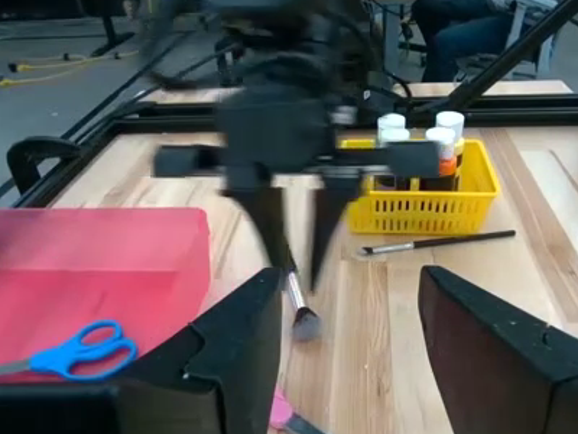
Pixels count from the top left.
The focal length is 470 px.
<question>i need the depth for the point at (270,44)
Round it. Tell me briefly.</question>
<answer>The depth is 26 centimeters.</answer>
<question>Which of these is closer to the viewer: the point at (428,373) or the point at (283,38)? Tell me briefly.</question>
<answer>I'd say the point at (283,38).</answer>
<question>In this photo, does the point at (400,278) lie less than 20 centimeters from the point the shot was taken from?</question>
<answer>No.</answer>
<question>Which is farther out, the point at (518,49) or the point at (130,277)? Tell me briefly.</question>
<answer>The point at (518,49) is the more distant one.</answer>
<question>Estimate how far from the lens the point at (442,130) is. Round it. Tell me briefly.</question>
<answer>Looks like 43 centimeters.</answer>
<question>distance the point at (442,130) and the point at (518,49)
Round it. Tell me briefly.</question>
<answer>Straight line: 25 centimeters.</answer>
<question>Estimate, in the real 3D scene, the distance from the point at (428,373) to the point at (400,278). Round it. Tell me briefly.</question>
<answer>Somewhere around 10 centimeters.</answer>
